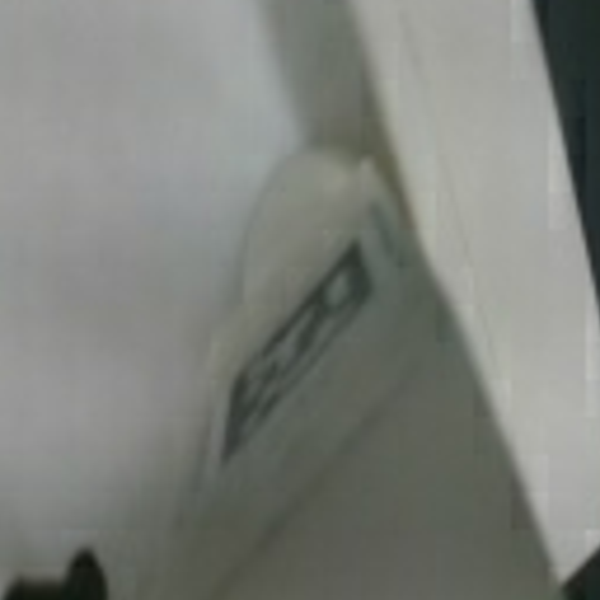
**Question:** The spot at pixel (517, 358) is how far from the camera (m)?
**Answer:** Estimated at 0.134 metres.

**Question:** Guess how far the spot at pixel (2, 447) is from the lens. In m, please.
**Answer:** It's roughly 0.154 metres from the lens.

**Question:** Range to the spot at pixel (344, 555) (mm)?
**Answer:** Depth: 74 millimetres.

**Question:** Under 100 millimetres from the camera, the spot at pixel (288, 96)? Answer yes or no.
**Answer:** no

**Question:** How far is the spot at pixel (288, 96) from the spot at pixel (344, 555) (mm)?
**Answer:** That's roughly 81 millimetres.

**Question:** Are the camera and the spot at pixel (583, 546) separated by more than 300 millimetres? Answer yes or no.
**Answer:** no

